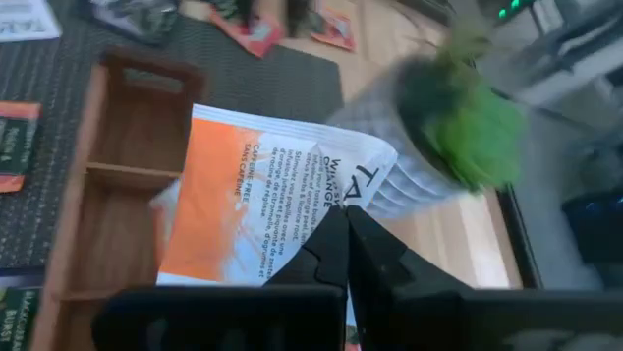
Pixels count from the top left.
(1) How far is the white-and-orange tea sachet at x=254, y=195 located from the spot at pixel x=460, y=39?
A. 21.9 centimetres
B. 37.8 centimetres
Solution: A. 21.9 centimetres
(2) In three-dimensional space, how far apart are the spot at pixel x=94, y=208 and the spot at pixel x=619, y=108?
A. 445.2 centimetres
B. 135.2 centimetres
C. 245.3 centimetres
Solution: A. 445.2 centimetres
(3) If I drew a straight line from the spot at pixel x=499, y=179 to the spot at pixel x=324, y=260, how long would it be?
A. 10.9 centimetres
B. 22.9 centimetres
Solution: B. 22.9 centimetres
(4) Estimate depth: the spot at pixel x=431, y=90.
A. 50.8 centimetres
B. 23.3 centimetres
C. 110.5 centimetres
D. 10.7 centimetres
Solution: B. 23.3 centimetres
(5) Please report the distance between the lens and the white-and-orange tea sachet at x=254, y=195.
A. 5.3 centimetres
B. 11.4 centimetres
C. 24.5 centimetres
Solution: B. 11.4 centimetres
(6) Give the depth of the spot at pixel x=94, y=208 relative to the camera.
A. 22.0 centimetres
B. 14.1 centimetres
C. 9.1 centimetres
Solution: A. 22.0 centimetres
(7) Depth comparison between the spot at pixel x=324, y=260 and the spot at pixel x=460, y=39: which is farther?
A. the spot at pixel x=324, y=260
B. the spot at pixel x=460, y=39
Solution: B. the spot at pixel x=460, y=39
